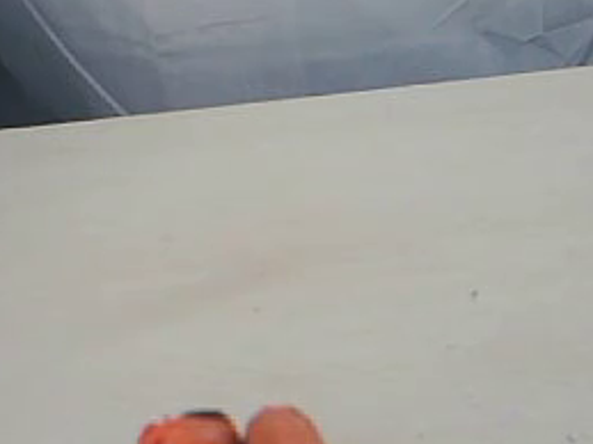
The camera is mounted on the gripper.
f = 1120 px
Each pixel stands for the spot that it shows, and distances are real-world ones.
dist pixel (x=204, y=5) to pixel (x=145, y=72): 6 centimeters.
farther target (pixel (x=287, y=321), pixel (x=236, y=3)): Pixel (x=236, y=3).
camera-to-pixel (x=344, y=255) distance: 51 centimeters.
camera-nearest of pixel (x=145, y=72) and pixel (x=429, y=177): Pixel (x=429, y=177).
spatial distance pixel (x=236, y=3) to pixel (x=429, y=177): 20 centimeters.
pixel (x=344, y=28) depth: 71 centimeters.
